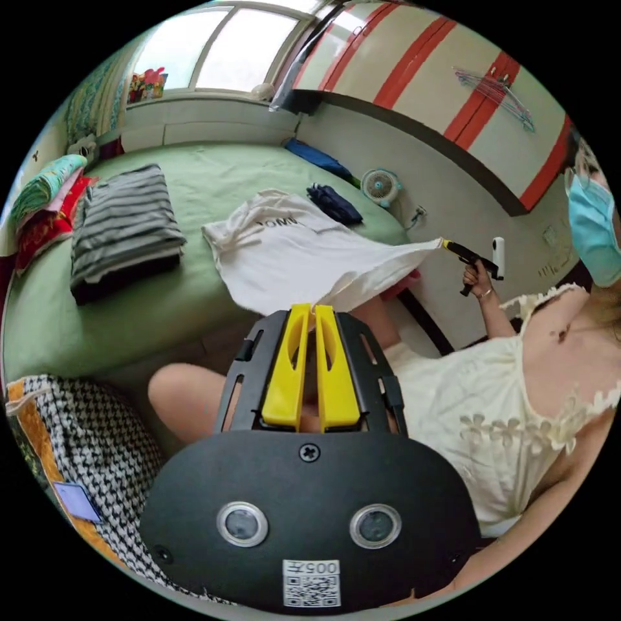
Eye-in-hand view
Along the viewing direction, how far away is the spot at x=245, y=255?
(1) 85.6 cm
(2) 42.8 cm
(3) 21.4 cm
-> (2) 42.8 cm
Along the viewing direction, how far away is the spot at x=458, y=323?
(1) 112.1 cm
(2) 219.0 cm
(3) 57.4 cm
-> (1) 112.1 cm
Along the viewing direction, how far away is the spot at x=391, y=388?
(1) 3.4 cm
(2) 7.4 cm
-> (2) 7.4 cm
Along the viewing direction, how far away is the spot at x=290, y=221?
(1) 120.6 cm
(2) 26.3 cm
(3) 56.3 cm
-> (3) 56.3 cm
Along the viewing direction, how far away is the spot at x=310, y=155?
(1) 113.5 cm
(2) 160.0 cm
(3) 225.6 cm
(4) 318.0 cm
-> (1) 113.5 cm
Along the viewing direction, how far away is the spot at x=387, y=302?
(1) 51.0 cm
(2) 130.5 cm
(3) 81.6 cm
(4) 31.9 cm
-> (2) 130.5 cm
